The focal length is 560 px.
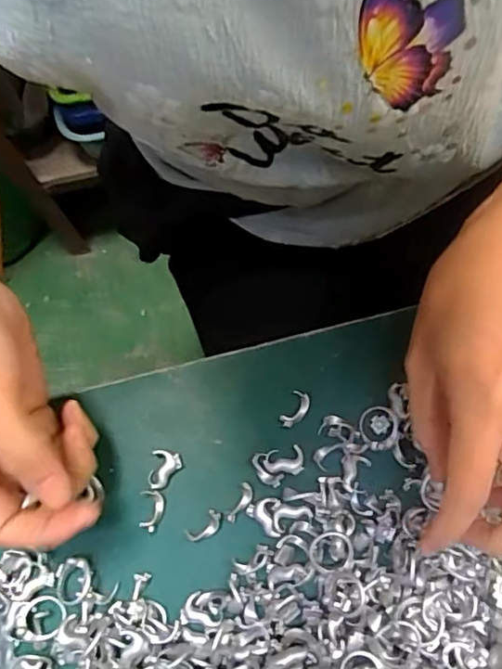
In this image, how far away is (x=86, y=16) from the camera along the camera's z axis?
0.21 meters

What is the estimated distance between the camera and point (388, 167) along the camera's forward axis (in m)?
0.29

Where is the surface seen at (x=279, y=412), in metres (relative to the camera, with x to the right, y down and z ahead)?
(0.017, 0.045, 0.291)

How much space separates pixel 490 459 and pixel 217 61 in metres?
0.18

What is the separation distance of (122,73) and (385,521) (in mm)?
218

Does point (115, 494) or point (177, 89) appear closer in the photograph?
point (177, 89)

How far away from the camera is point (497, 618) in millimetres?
219

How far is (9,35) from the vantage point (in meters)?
0.25

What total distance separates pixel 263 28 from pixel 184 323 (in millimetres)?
913

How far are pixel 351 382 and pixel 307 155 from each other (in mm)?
126

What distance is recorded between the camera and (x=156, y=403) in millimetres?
297

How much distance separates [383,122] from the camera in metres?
0.24

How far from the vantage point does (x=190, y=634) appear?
0.815 ft

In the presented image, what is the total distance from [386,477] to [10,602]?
0.628ft

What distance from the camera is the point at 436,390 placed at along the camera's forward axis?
230mm

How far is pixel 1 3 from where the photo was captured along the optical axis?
238 millimetres

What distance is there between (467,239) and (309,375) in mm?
106

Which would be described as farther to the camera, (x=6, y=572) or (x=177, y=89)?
(x=6, y=572)

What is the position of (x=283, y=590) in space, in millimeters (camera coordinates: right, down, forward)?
(17, 125, 252)

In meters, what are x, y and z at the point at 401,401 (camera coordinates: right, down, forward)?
(0.079, 0.037, 0.278)
